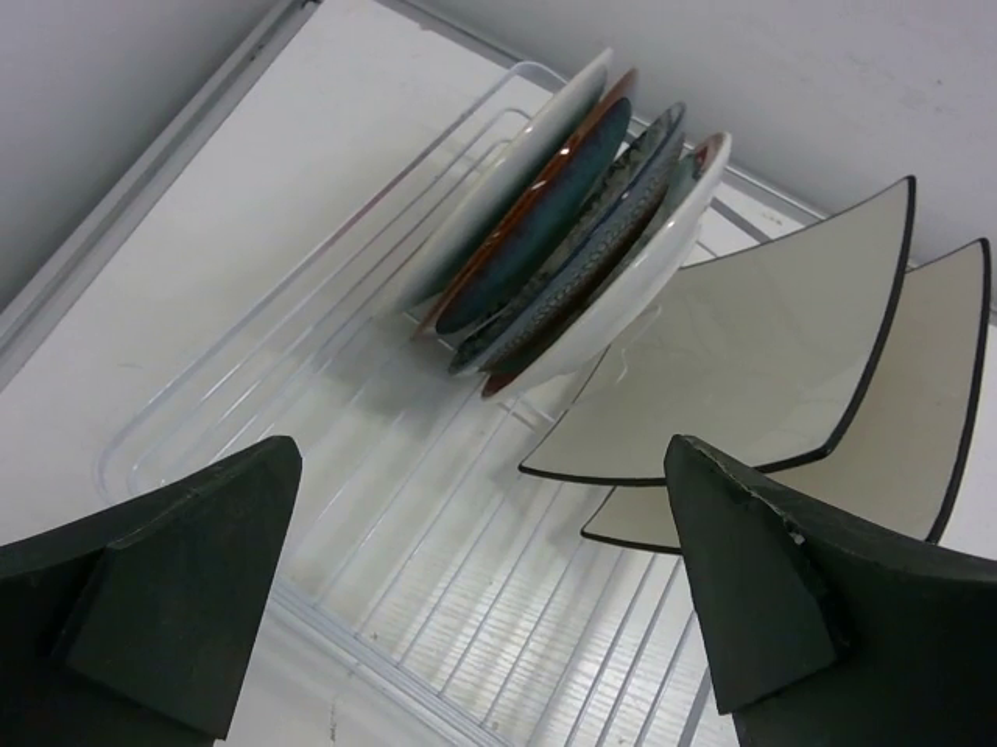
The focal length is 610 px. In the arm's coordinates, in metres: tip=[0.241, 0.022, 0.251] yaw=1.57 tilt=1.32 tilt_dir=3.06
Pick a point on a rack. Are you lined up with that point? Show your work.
Rack: at (441, 568)
Spot straight below the gripper: (370, 572)
Gap right in the picture: about 0.045 m
Gap up in the picture: about 0.004 m
Picture right, in the arm's axes = (cos(yaw), sin(yaw)) = (cos(1.57), sin(1.57)) = (0.001, 1.000)
Picture up, in the arm's axes = (-sin(yaw), cos(yaw)) = (-1.000, 0.001)
Move = gap right * picture right + gap up * picture up = 0.045 * (0.001, 1.000) + 0.004 * (-1.000, 0.001) = (-0.004, 0.045) m
New position = tip + move = (0.241, 0.022) + (-0.004, 0.045) = (0.237, 0.067) m
Length of the move = sqrt((-0.004)^2 + 0.045^2) = 0.045 m
Lined up (within 0.02 m)? 0.045 >= 0.02, so no
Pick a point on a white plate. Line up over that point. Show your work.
White plate: at (563, 112)
Spot straight below the gripper: (370, 572)
Gap right in the picture: about 0.060 m
Gap up in the picture: about 0.206 m
Picture right, in the arm's axes = (cos(yaw), sin(yaw)) = (cos(1.57), sin(1.57)) = (0.001, 1.000)
Picture up, in the arm's axes = (-sin(yaw), cos(yaw)) = (-1.000, 0.001)
Move = gap right * picture right + gap up * picture up = 0.060 * (0.001, 1.000) + 0.206 * (-1.000, 0.001) = (-0.206, 0.060) m
New position = tip + move = (0.241, 0.022) + (-0.206, 0.060) = (0.035, 0.082) m
Length of the move = sqrt((-0.206)^2 + 0.060^2) = 0.215 m
Already lined up (within 0.02 m)? 0.215 >= 0.02, so no
